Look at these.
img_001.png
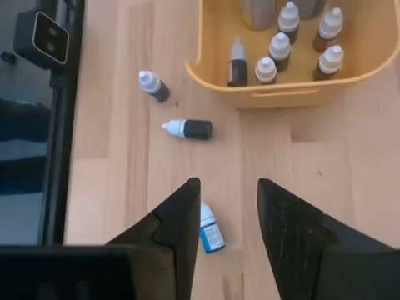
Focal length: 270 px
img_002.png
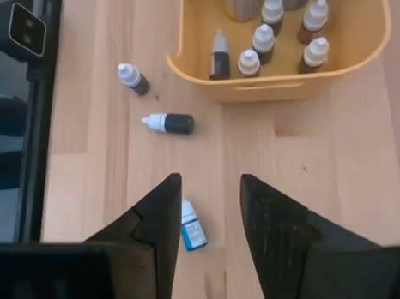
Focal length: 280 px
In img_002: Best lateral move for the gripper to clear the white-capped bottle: left.
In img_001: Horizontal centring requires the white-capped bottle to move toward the left.
